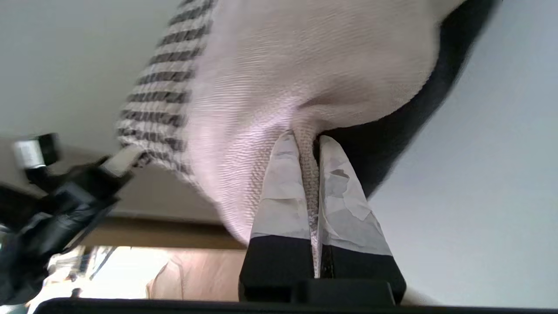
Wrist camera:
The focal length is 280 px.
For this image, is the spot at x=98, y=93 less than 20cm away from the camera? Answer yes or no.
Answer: no
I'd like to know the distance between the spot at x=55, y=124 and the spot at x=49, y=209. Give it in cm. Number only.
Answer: 14.9
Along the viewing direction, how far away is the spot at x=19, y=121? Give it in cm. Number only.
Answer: 42.0
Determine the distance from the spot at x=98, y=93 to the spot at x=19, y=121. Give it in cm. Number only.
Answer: 11.4
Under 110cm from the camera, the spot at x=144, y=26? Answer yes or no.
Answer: yes
